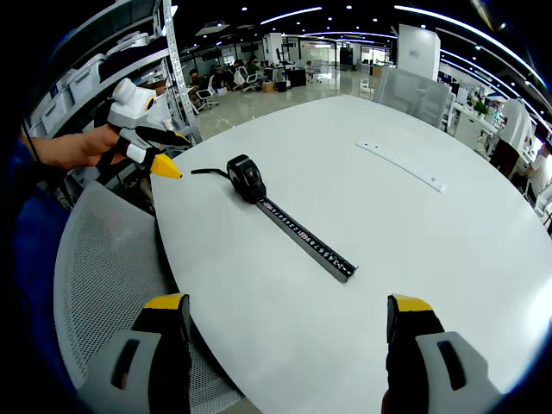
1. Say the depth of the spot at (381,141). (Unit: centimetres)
From where the picture was taken, the spot at (381,141) is about 49.8 cm away.
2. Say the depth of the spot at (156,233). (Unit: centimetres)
The camera sees the spot at (156,233) at a depth of 35.5 cm.
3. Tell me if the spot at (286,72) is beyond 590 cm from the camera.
no
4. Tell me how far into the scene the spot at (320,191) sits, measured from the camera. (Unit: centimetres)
The camera is separated from the spot at (320,191) by 36.9 cm.
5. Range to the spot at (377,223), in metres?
The camera is separated from the spot at (377,223) by 0.302 m.
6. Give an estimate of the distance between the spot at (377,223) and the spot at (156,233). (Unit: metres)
Between the spot at (377,223) and the spot at (156,233), the distance is 0.474 m.
